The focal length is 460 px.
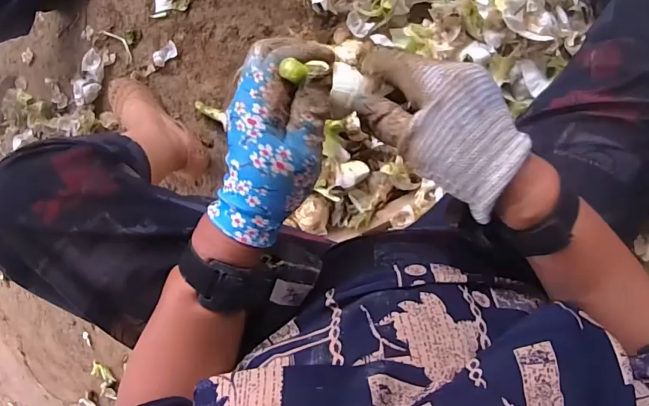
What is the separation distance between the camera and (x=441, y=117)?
0.263 metres

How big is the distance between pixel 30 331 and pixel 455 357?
1.073 metres

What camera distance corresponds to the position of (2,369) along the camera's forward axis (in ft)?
3.335

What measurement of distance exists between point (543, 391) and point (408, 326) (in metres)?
0.098

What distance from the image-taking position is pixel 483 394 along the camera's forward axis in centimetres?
21.9

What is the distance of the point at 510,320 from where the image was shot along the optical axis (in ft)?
0.953

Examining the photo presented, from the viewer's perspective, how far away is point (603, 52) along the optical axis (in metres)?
0.375

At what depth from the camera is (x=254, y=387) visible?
0.240 metres

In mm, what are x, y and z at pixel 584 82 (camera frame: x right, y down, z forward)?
(257, -113, 389)

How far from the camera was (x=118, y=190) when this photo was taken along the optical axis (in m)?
0.372

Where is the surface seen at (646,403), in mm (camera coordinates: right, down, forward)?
(183, 115, 194)

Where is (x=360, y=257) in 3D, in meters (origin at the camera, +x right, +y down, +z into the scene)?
(0.028, 0.042, 0.353)

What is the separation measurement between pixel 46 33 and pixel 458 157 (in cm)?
86.5

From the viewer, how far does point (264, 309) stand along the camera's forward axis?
34.0 centimetres

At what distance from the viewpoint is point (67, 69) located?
76.5 centimetres

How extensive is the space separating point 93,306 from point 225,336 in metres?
0.115
